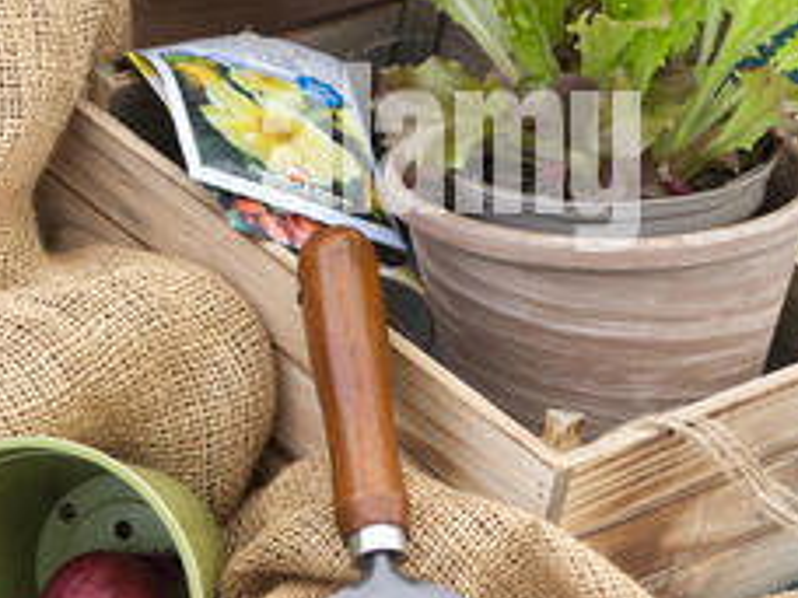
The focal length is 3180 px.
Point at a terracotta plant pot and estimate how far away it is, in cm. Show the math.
Location: (610, 302)
Edges: (435, 319), (789, 285)
Size in the image = sqrt((789 - 435)^2 + (319 - 285)^2) = 356 px
Physical size: about 14.8 cm
Distance from the camera = focal length * physical size / size in the image = 3180 * 14.8 / 356 = 132.2 cm
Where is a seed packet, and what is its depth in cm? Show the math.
Location: (271, 134)
Edges: (155, 47), (404, 243)
Size in the image = sqrt((404 - 155)^2 + (243 - 47)^2) = 317 px
Physical size: about 14.2 cm
Distance from the camera = focal length * physical size / size in the image = 3180 * 14.2 / 317 = 142.4 cm
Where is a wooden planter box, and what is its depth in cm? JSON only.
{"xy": [509, 459], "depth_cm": 129.8}
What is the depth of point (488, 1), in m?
1.355
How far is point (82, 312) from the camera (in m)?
1.337
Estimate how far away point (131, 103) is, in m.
1.472
